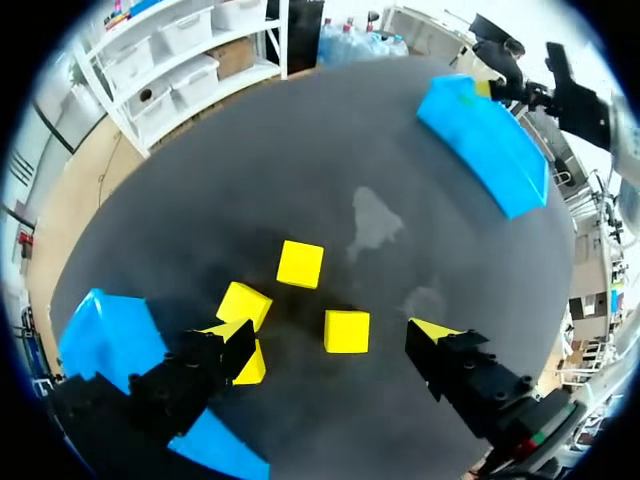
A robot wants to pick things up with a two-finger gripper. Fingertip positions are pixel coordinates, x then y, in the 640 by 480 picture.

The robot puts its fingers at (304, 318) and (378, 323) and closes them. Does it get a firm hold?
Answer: Yes

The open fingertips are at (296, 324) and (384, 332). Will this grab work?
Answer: Yes

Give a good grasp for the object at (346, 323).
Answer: [[311, 328], [372, 329]]

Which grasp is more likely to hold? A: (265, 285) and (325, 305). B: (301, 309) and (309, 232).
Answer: B

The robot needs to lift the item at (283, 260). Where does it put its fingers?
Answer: [[270, 262], [331, 274]]

